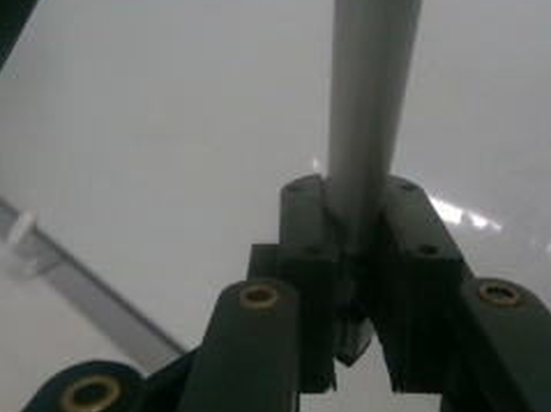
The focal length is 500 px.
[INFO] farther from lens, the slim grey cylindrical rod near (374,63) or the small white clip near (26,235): the small white clip
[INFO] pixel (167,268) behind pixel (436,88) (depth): 4.6 cm
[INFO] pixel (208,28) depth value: 25.9 cm
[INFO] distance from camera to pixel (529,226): 15.5 cm
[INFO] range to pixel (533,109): 16.3 cm
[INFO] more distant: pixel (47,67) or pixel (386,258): pixel (47,67)
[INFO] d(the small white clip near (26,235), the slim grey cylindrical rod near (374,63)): 26.8 cm
